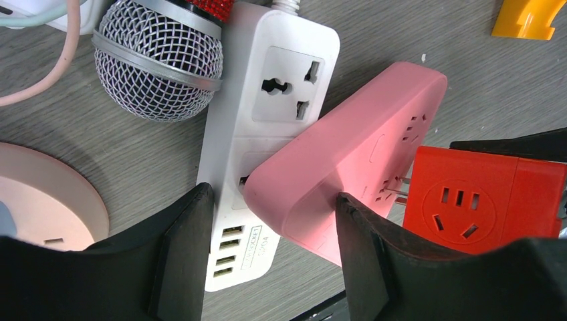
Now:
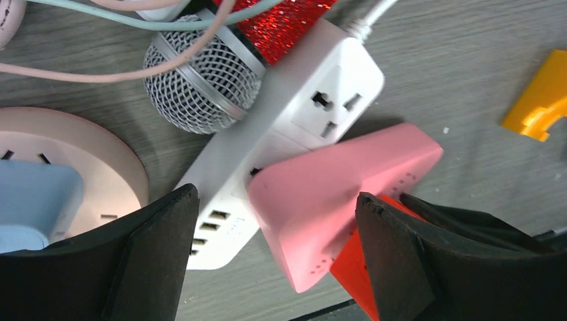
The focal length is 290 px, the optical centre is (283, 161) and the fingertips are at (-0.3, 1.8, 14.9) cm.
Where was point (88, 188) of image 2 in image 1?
[22, 218]
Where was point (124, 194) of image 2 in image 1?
[70, 222]
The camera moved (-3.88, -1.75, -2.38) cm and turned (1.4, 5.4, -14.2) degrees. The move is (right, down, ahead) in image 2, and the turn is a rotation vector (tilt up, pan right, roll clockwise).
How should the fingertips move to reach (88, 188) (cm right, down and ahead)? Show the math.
Same point in image 1: (22, 218)
Lens distortion: small
With the camera's turn undone = (22, 218) rotated by (-1.4, -5.4, 14.2) degrees = (-41, 155)
Disparity in x = -41 - 88 = -129 px
Pixels from centre = -41 - 283 = -324 px
Depth = (focal length * move right - pixels from centre * move ahead) / disparity = (290 * (-3.88) - (-324) * (-2.38)) / (-129) = (-1125.2 - 771.12) / (-129) = -1896.32 / (-129) = 14.7 cm
Right of the camera = (x - centre x) * depth / focal length = (88 - 283) * 14.7 / 290 = -9.9 cm
Down from the camera = (y - centre y) * depth / focal length = (188 - 161) * 14.7 / 290 = 1.4 cm
From the fingertips = (right, down, depth) - fingertips = (-9.9, 1.4, 14.7) - (-0.3, 1.8, 14.9) = (-9.6, -0.4, -0.2) cm
If I closed now, would that point be between the fingertips? no
